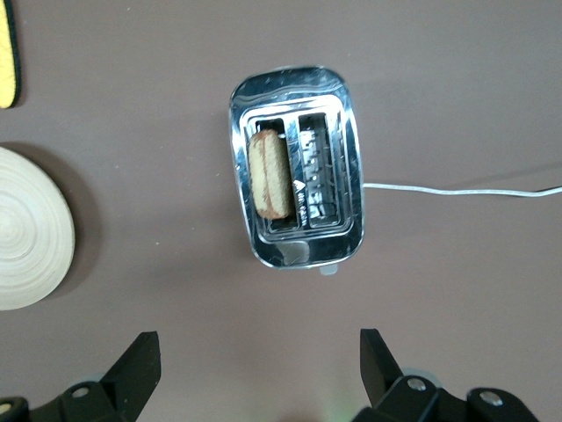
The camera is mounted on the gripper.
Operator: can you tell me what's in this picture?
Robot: a shiny toaster with a slice of bread in it sits on a grey-brown surface, with a round off-white object and part of a yellow and black item on the left and black gripper parts at the bottom.
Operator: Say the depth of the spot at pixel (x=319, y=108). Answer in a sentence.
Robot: It's 0.403 m away.
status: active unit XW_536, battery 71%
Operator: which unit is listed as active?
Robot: XW_536
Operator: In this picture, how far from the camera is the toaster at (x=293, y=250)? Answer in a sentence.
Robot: The toaster at (x=293, y=250) sits about 0.437 m away.
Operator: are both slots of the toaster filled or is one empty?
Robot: one is empty
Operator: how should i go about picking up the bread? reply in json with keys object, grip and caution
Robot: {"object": "bread", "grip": "pinch the exposed top edge gently and lift straight up", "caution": "don't squeeze hard or touch the metal, it could be hot"}
